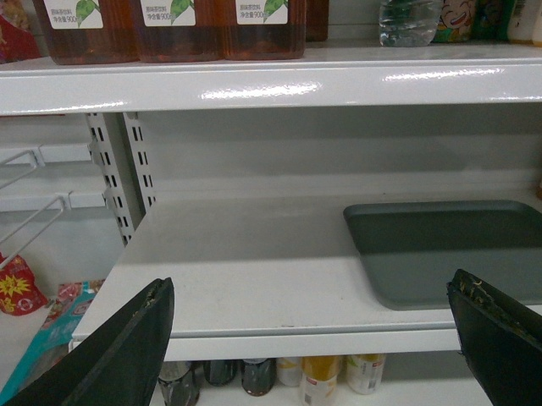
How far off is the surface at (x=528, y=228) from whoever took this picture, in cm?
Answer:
58.6 centimetres
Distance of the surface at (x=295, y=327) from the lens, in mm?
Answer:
402 millimetres
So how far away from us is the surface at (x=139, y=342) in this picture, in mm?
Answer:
80 millimetres
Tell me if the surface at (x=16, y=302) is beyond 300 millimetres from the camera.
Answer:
yep
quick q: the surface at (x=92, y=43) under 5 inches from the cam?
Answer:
nope
